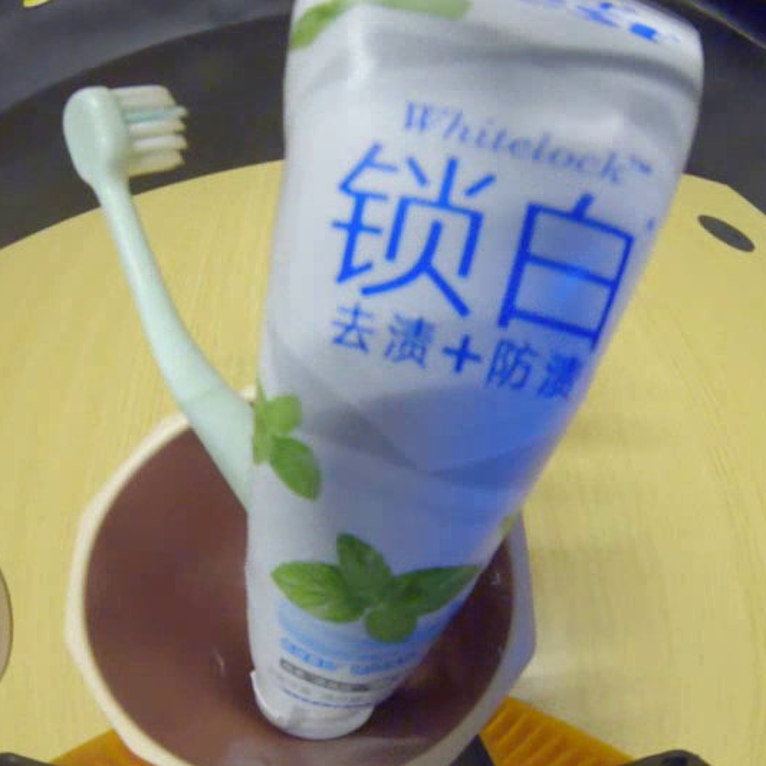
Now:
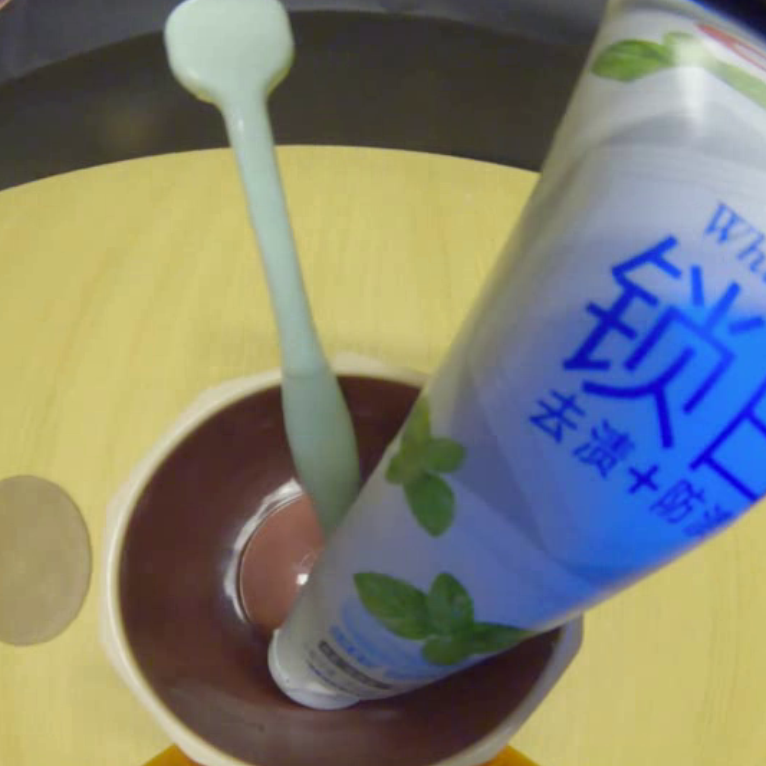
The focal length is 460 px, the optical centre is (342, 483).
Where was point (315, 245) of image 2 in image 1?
[203, 271]
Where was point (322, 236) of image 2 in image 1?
[211, 260]
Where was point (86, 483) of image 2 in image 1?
[2, 563]
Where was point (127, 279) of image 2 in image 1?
[32, 349]
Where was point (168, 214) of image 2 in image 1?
[71, 276]
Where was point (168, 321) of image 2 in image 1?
[64, 383]
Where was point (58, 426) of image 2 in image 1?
out of view
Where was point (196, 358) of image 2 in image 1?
[86, 417]
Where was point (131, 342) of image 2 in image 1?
[33, 412]
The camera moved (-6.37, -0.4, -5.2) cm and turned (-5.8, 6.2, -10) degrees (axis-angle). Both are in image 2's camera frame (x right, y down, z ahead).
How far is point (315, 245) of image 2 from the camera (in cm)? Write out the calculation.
Same point in image 1: (203, 271)
Lens distortion: too large to triangulate
Depth ≈ 27.4 cm
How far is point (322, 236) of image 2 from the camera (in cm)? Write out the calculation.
Same point in image 1: (211, 260)
Lens distortion: too large to triangulate
Depth ≈ 27.7 cm
